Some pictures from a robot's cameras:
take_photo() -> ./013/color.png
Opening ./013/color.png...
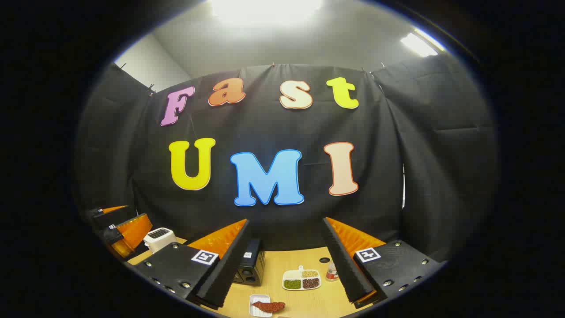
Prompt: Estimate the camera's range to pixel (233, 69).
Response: 27.4 inches

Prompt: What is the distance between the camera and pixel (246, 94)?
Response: 27.1 inches

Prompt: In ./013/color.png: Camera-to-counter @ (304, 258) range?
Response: 21.8 inches

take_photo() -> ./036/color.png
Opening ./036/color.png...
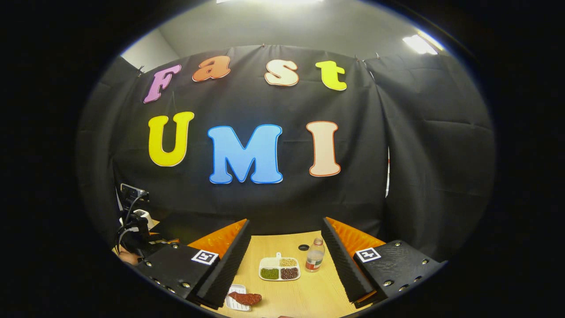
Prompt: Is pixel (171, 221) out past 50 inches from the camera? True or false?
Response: False

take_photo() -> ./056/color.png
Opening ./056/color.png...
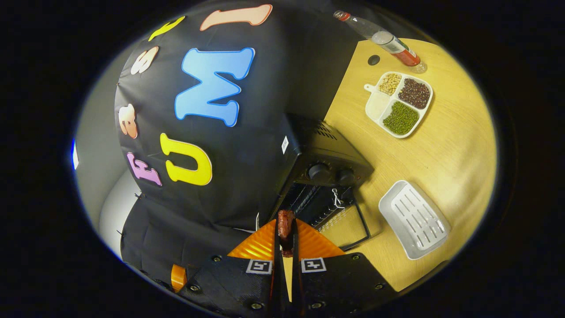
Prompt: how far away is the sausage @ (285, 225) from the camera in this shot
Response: 4.3 inches

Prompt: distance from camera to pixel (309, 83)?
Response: 16.1 inches

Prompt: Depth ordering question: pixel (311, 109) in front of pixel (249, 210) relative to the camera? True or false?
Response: True

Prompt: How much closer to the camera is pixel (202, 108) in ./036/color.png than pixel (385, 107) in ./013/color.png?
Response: 4.8 inches

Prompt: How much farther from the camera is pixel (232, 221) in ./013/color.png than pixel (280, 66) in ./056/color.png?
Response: 10.9 inches

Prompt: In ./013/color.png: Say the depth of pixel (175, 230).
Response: 22.9 inches

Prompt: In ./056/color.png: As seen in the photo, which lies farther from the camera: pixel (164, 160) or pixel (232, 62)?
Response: Pixel (164, 160)

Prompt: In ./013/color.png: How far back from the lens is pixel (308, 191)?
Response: 26.5 inches

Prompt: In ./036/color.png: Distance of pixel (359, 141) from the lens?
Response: 26.9 inches

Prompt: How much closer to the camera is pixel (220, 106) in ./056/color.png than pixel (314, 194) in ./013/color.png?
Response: 9.1 inches

